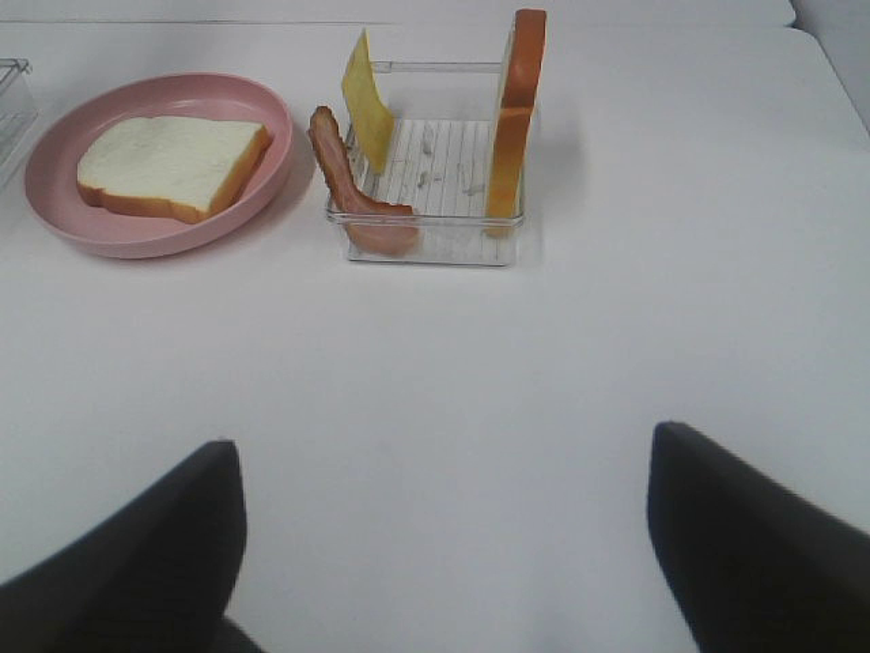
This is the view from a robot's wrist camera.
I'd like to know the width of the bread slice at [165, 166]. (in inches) 5.2 inches
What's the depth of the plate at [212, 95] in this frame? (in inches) 23.6 inches
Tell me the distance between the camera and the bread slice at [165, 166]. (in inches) 20.5 inches
